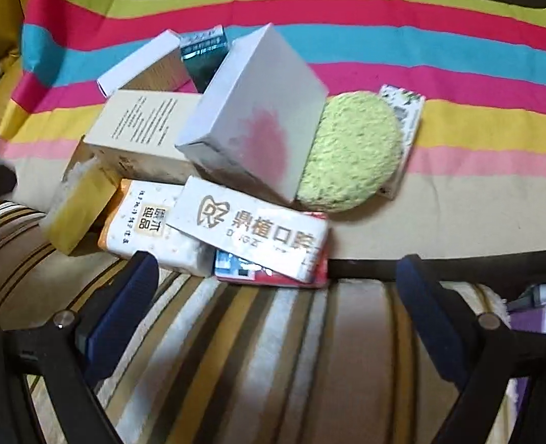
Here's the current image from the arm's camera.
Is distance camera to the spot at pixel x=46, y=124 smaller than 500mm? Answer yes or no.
Yes
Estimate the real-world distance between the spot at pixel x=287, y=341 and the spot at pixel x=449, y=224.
Roughly 123mm
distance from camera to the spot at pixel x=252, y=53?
Roughly 147mm
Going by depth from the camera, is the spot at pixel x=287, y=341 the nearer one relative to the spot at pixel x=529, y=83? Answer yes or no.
Yes
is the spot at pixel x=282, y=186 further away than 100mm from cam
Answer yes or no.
Yes
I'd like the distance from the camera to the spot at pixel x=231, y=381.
Roughly 124mm
